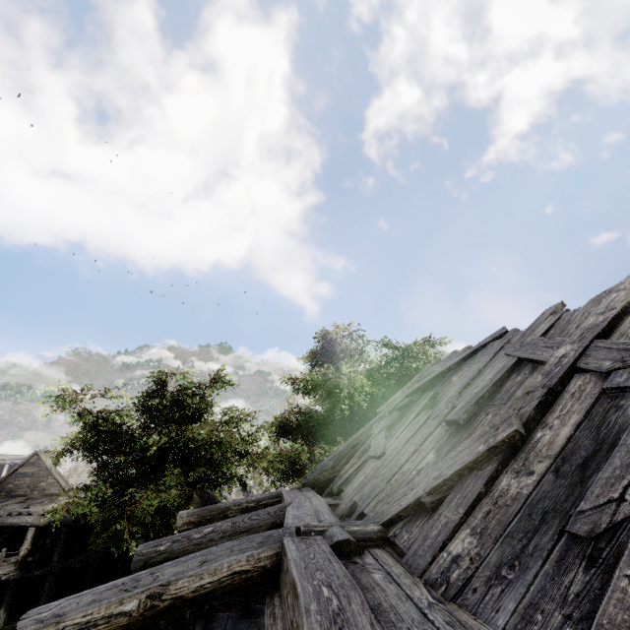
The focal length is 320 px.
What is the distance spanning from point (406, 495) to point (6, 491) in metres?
31.8

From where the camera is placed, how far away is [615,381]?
2510 mm

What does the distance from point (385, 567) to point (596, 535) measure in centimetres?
160

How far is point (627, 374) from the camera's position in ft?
8.13

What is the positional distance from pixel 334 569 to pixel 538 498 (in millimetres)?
1527

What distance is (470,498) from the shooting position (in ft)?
8.63

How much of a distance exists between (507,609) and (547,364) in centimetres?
249

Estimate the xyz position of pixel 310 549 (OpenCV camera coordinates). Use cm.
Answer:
(-4, 202, 272)

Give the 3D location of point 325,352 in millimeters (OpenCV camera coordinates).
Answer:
(501, 1838, 15273)

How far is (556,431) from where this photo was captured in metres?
2.56

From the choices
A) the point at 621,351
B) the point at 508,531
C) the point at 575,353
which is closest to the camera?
the point at 508,531

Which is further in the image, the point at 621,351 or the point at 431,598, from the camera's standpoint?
the point at 621,351

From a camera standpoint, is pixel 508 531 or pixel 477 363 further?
pixel 477 363

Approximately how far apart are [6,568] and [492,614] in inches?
1059

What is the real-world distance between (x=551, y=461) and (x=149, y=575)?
3.70 meters

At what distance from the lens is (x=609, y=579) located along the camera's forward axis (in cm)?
147

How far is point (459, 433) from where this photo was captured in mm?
3961

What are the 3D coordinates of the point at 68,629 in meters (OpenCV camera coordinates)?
(-2.13, 2.71, 2.72)

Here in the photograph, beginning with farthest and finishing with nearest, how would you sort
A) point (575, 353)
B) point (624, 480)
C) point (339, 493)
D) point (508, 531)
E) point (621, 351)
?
1. point (339, 493)
2. point (575, 353)
3. point (621, 351)
4. point (508, 531)
5. point (624, 480)

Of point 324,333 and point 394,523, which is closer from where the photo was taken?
point 394,523

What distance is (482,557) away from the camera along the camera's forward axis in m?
2.11

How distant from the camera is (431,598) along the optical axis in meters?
2.05

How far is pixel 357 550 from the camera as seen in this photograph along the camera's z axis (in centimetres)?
292
